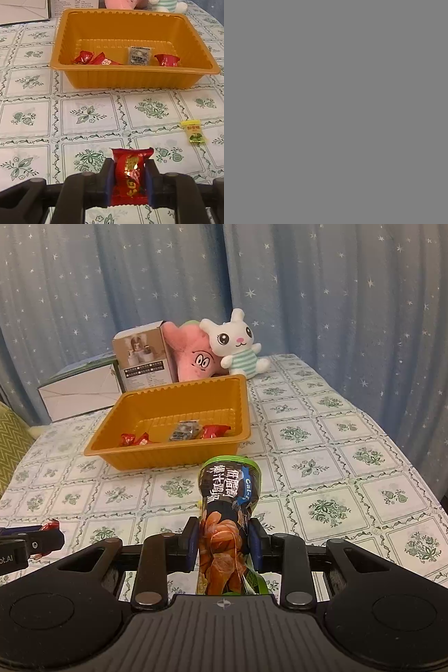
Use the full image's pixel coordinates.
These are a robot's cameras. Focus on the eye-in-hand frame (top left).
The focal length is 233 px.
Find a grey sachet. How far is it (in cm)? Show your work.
Pixel: (138, 55)
Opposite edges: (128, 55), (150, 56)
Apparent size = sqrt((150 - 128)^2 + (56 - 55)^2) = 22 px
True size ≈ 4.2 cm
Depth = focal length * true size / apparent size = 233 * 4.2 / 22 = 44.5 cm
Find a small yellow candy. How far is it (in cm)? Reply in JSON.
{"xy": [193, 132], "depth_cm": 32.7}
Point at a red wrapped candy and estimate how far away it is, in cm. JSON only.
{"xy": [129, 175], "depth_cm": 13.6}
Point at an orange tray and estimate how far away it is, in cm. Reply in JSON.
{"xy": [134, 77], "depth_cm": 36.4}
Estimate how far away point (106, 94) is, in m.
0.379
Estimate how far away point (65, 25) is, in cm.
40.3
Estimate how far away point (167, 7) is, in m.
0.596
